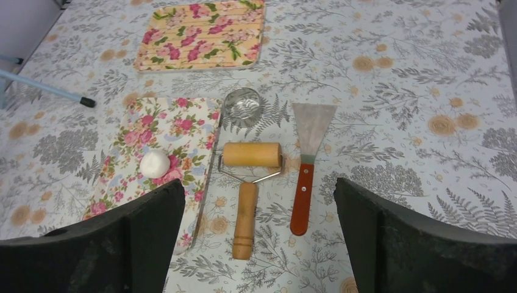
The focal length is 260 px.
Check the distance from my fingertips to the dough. The fingertips are 358 millimeters from the dough.
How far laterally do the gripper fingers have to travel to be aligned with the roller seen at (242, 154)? Should be 29 millimeters left.
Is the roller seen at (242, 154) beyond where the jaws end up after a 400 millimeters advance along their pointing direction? No
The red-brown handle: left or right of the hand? Right for the red-brown handle.
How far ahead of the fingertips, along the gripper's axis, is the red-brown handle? That'd be 140 millimeters.
